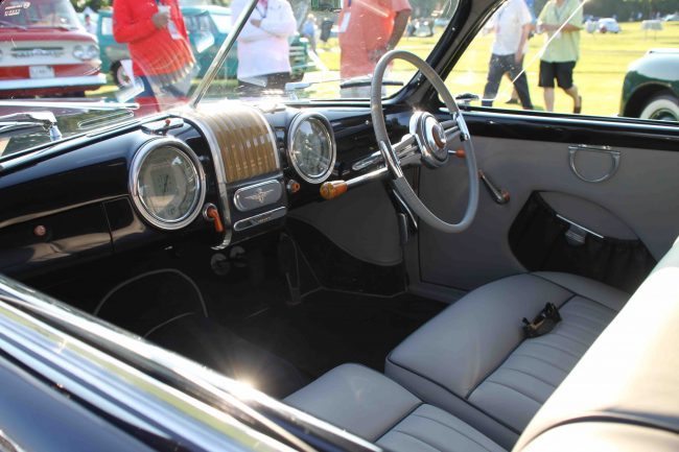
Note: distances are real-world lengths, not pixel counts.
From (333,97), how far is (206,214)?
2.93ft

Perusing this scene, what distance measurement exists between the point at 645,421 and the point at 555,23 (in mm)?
2147

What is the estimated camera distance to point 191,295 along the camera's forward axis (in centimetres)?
249

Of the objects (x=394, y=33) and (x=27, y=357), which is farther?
(x=394, y=33)

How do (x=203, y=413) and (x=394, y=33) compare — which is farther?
(x=394, y=33)

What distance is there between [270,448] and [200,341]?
5.25 feet

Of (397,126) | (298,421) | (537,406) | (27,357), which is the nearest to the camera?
(298,421)

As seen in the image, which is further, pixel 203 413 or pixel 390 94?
pixel 390 94

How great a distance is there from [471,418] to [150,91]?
1403 millimetres

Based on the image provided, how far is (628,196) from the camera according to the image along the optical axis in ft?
7.45

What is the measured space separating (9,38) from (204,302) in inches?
46.2

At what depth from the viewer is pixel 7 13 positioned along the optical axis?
184 centimetres

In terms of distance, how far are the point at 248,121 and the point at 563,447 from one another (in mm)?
1534

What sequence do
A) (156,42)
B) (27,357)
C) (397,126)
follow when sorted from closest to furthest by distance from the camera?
(27,357) → (156,42) → (397,126)

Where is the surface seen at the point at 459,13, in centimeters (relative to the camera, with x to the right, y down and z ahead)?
(46, -82, 245)

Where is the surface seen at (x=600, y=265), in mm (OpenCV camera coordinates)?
(962, 147, 2359)

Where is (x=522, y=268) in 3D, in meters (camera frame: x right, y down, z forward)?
(0.74, 0.17, 2.57)

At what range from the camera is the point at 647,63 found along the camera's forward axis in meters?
3.91

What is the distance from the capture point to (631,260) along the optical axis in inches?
90.1

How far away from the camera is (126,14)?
7.38ft

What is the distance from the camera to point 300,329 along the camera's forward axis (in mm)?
2748

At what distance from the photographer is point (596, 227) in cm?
237

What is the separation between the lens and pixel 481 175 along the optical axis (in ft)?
8.37
